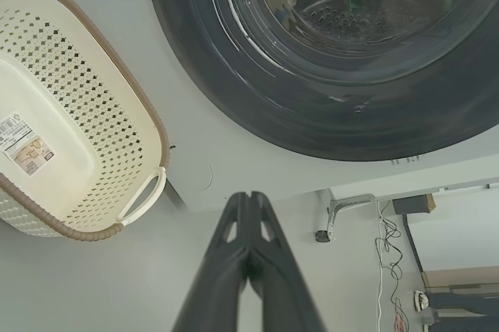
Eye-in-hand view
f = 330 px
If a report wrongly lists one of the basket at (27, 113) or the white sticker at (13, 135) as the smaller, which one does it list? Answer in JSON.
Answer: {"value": "the basket"}
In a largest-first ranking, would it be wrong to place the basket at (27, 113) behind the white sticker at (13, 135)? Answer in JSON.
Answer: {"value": "yes"}
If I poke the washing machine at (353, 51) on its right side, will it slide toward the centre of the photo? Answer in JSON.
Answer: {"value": "yes"}
